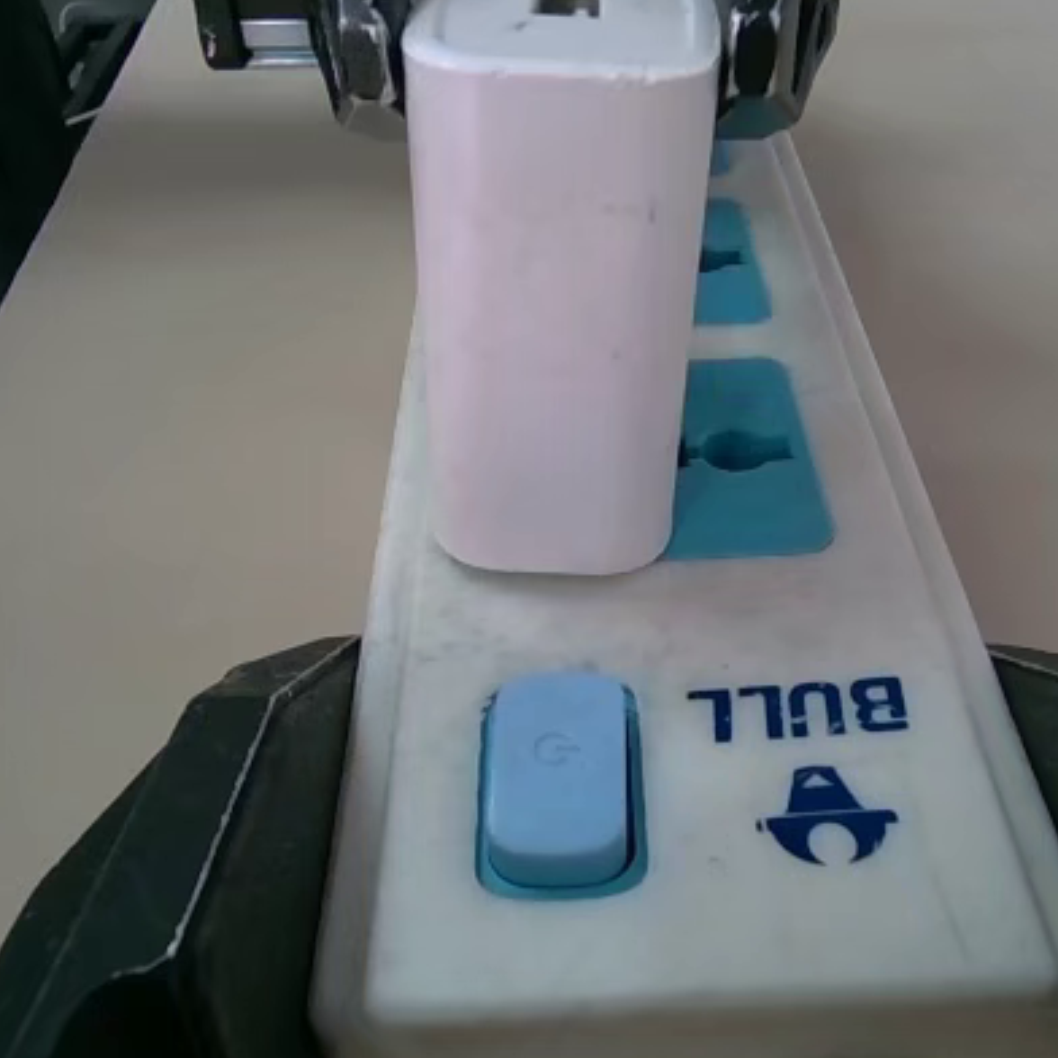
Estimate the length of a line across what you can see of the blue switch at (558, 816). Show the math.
Actual size ≈ 1.8 cm
Endpoints: (558, 673), (558, 897)
Size in pixels = 897 - 673 = 224 px
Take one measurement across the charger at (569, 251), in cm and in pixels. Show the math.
Actual size ≈ 2.2 cm
Endpoints: (416, 251), (700, 251)
Size in pixels = 700 - 416 = 284 px
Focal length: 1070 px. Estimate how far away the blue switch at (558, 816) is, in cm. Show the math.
Distance = focal length × actual size / size in pixels = 1070 × 1.8 / 224 = 8.6 cm
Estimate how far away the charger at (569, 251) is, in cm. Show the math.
Distance = focal length × actual size / size in pixels = 1070 × 2.2 / 284 = 8.3 cm
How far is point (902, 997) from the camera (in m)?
0.072
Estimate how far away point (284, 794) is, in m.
0.075
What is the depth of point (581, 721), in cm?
8.4
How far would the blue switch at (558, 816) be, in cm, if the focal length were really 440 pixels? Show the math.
Distance = focal length × actual size / size in pixels = 440 × 1.8 / 224 = 3.5 cm
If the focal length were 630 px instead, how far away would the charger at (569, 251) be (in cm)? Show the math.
Distance = focal length × actual size / size in pixels = 630 × 2.2 / 284 = 4.9 cm
